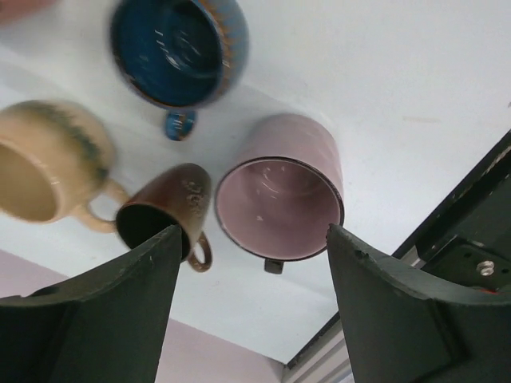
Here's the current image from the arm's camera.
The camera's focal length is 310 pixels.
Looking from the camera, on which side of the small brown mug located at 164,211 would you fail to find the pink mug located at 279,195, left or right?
Left.
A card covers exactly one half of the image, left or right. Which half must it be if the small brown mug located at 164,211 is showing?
Right.
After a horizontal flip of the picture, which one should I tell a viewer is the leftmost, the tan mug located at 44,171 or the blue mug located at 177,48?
The blue mug.
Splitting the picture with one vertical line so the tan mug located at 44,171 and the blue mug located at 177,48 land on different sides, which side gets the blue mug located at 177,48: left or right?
Right.
